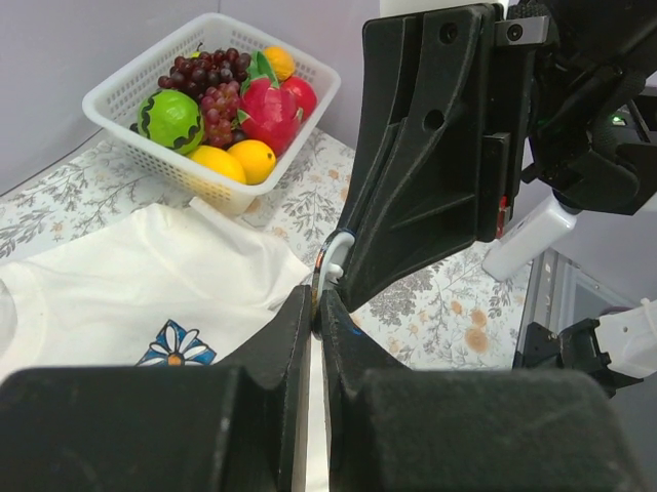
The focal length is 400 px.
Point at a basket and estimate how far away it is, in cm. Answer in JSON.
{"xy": [110, 105], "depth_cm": 52.2}
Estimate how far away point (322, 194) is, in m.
0.676
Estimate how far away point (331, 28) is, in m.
0.676
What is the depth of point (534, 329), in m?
0.641
